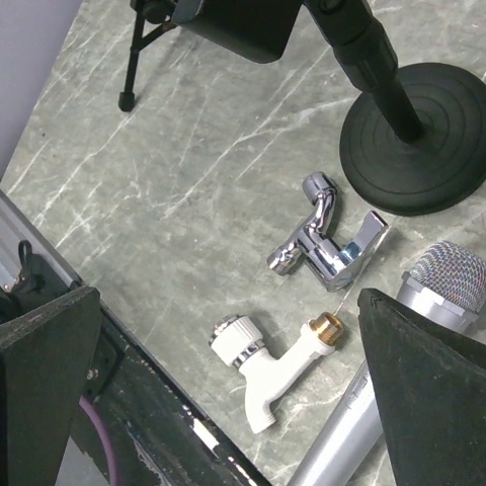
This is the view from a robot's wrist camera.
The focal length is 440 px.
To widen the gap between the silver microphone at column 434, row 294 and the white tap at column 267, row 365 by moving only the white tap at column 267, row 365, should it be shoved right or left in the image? Left.
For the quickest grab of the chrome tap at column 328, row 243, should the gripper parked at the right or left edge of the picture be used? Right.
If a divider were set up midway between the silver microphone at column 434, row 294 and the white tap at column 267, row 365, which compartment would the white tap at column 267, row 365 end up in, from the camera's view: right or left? Left.
